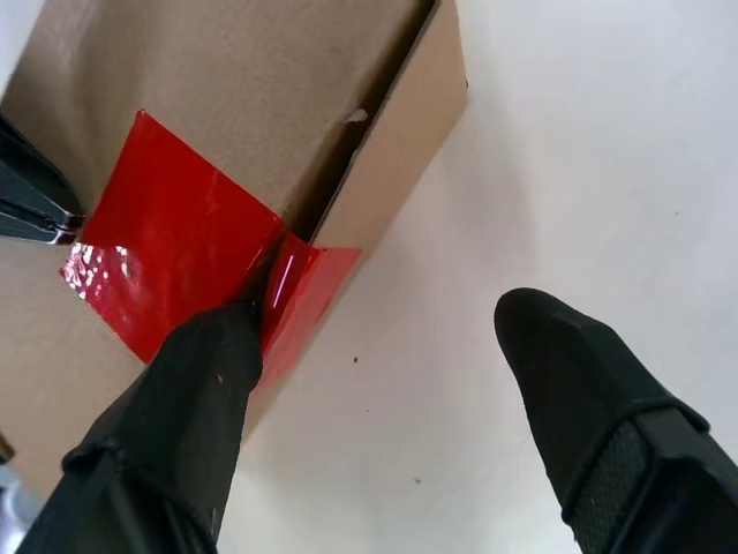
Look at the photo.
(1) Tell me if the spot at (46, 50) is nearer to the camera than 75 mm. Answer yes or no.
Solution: no
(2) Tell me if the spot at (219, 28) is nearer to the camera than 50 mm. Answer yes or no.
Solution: no
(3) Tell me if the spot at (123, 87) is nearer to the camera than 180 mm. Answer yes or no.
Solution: yes
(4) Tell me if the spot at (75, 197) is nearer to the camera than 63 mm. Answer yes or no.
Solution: no
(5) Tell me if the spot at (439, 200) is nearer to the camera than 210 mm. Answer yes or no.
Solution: yes
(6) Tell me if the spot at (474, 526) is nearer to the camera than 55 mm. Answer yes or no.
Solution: no
